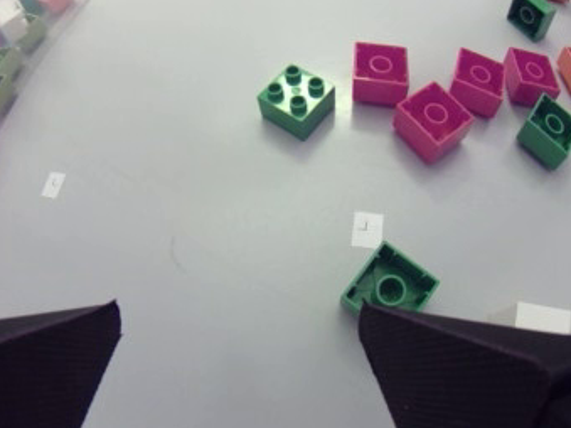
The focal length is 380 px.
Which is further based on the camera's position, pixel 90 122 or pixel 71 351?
pixel 90 122

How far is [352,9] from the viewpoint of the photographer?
9.97 inches

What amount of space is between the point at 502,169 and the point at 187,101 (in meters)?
0.198

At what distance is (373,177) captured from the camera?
200 millimetres

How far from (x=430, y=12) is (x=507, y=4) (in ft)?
0.276

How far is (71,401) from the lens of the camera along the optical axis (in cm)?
6.7

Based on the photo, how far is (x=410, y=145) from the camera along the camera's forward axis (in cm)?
20.5

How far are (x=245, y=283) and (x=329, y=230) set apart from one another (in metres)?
0.050

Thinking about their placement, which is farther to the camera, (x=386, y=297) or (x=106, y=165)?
(x=106, y=165)

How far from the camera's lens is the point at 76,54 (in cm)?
27.2

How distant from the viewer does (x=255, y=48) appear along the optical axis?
24.5 cm

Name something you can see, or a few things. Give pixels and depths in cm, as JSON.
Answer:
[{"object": "white brick", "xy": [543, 317], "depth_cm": 13.5}]

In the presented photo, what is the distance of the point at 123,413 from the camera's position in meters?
0.163

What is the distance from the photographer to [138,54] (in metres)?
0.258

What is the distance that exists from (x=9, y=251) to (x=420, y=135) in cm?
26.2

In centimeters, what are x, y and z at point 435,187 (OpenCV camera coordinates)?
(8.1, -1.4, 19.4)

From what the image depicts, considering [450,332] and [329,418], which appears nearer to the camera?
[450,332]

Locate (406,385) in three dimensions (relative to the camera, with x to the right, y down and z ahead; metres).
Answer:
(0.030, 0.040, 0.082)
